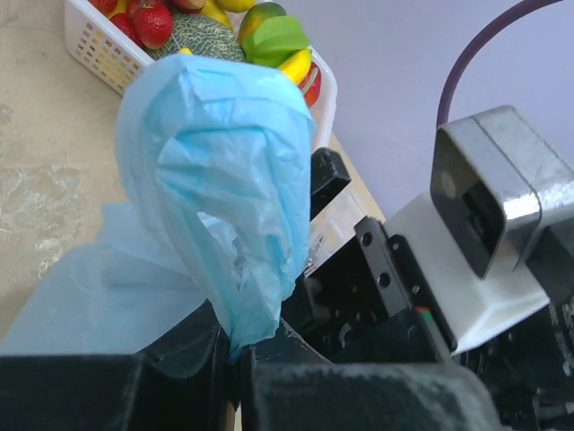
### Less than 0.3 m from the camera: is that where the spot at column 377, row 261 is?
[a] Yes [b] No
a

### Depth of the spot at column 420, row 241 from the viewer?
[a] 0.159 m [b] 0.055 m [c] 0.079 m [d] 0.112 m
a

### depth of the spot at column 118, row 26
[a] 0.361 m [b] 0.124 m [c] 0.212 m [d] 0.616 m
a

